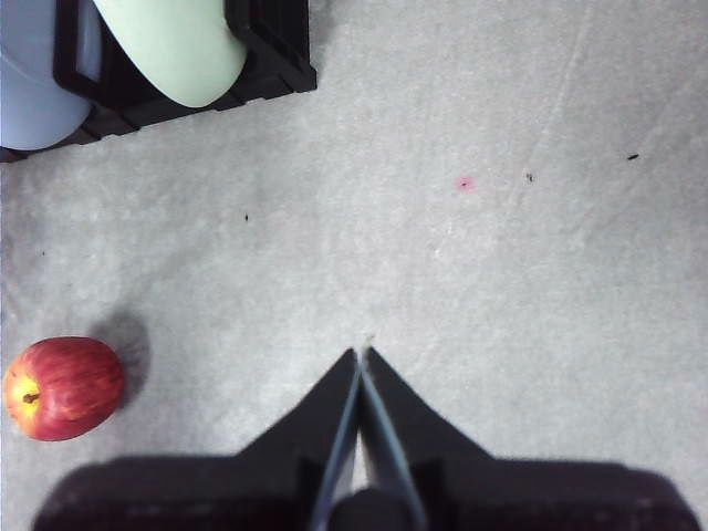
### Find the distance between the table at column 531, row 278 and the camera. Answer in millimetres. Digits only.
284

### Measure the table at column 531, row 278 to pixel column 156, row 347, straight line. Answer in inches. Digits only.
11.0

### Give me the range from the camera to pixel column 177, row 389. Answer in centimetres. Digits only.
37.3

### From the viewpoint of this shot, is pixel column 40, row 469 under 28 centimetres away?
No.

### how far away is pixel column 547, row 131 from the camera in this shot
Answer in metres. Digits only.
0.289

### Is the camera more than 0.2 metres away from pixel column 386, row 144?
Yes.

